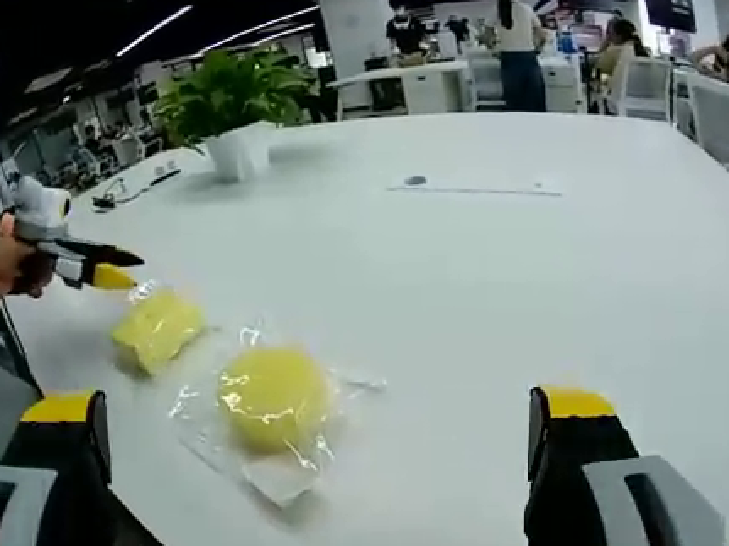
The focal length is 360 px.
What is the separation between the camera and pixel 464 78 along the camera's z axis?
283.3 cm

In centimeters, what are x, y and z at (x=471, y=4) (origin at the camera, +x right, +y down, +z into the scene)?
(214.4, -477.1, 492.3)

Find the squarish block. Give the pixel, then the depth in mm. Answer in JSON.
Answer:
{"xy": [158, 325], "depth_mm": 315}

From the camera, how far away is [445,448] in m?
0.218

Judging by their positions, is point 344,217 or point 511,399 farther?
point 344,217

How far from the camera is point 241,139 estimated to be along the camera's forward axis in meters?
0.736

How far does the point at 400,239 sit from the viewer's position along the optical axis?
0.451 metres

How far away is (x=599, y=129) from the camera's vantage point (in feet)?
2.332

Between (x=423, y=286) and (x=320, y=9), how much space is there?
5.973 m

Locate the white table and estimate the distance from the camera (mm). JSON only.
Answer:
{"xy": [589, 296], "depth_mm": 301}

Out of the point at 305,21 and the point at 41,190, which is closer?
the point at 41,190

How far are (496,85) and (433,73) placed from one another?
1.852ft

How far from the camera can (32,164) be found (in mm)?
3689

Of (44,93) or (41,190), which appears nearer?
(41,190)

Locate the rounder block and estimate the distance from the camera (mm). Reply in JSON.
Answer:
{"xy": [271, 396], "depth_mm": 230}

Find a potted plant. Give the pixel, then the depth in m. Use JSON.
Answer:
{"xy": [230, 110], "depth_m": 0.694}

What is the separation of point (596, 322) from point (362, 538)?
0.845 ft

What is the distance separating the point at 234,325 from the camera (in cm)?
36.2

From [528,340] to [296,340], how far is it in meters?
0.211

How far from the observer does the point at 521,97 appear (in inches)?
91.18

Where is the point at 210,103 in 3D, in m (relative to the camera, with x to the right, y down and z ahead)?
(-0.335, -0.372, 0.670)
